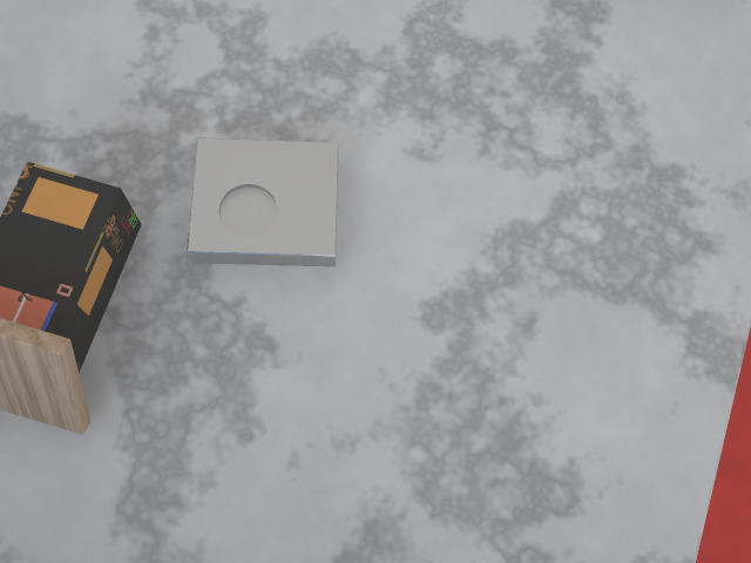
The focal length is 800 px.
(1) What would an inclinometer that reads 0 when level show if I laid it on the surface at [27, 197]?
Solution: 0 deg
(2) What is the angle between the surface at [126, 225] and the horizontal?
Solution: 90 deg
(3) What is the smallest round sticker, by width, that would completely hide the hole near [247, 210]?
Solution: 1.2 inches
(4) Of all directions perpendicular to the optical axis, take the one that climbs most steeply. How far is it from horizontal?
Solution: 19 deg
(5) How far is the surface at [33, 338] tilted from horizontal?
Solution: 20 deg
